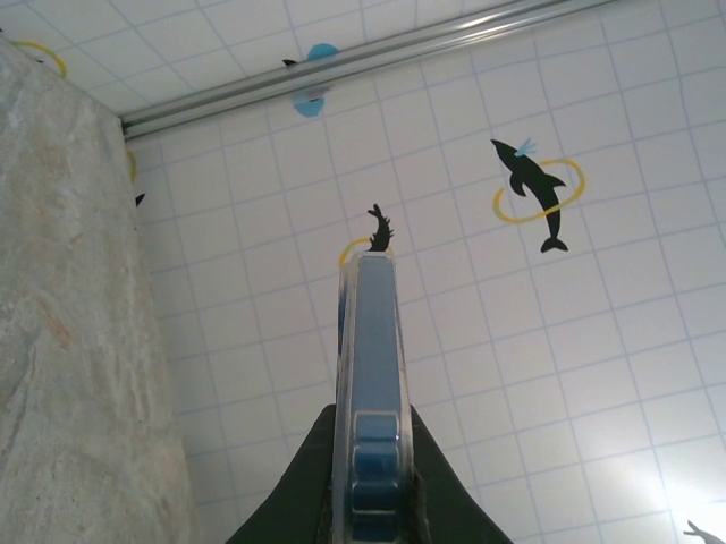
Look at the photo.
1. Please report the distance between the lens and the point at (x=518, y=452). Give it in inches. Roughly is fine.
24 inches
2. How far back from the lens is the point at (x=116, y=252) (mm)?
545 millimeters
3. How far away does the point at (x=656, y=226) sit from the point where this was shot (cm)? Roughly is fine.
62 centimeters
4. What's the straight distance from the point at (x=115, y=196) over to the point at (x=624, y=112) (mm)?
716 millimeters
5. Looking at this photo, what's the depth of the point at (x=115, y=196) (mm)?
572 millimeters
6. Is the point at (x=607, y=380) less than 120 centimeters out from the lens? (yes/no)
yes
